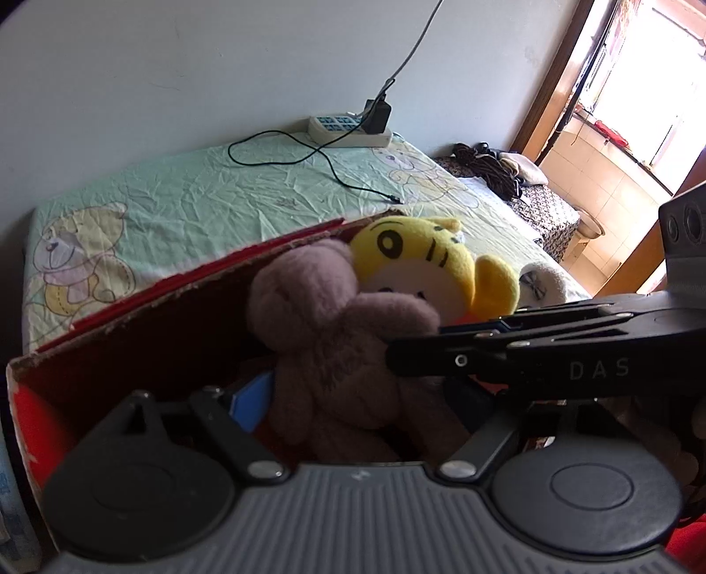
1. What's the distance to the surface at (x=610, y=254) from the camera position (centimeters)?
It's roughly 219.3 cm from the lens.
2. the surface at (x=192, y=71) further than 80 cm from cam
Nope.
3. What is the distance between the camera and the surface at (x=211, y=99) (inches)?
Its depth is about 17.4 in.
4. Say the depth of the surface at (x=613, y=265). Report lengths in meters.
Estimated at 2.189 m.
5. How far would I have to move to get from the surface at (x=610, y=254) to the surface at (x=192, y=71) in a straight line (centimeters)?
It comes to 297.4 cm.
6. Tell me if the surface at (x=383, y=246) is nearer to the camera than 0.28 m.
Yep.
